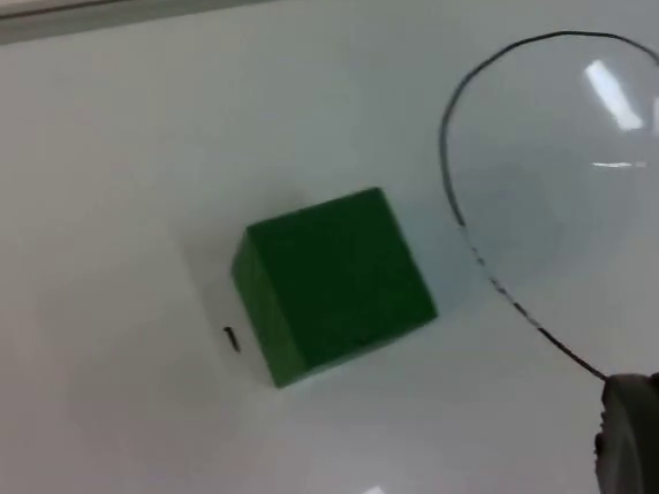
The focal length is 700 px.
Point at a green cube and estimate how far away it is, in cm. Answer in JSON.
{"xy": [331, 287], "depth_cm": 22.6}
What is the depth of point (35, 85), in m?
0.28
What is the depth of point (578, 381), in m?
0.30
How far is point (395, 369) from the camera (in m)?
0.28
